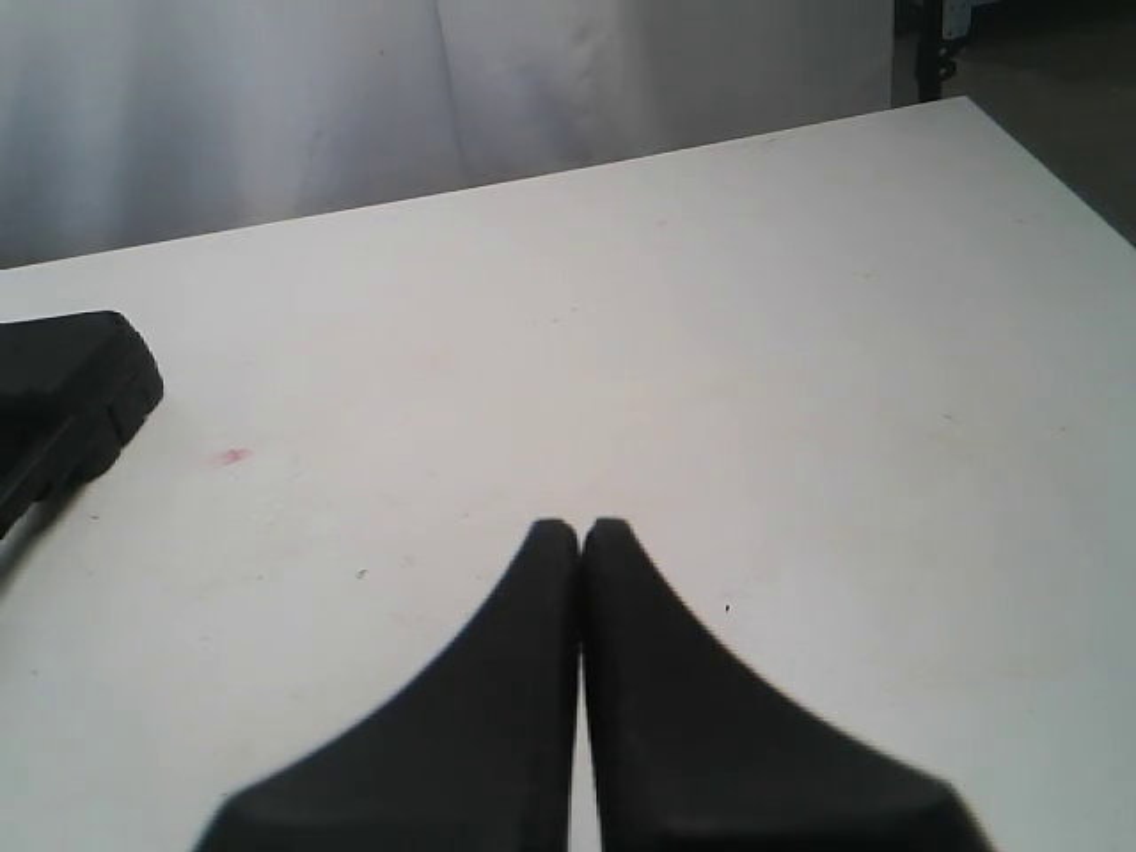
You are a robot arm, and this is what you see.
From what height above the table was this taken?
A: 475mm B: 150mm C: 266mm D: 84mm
C

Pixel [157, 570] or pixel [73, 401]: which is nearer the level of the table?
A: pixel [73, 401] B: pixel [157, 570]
B

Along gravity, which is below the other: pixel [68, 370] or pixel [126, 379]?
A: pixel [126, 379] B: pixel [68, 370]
A

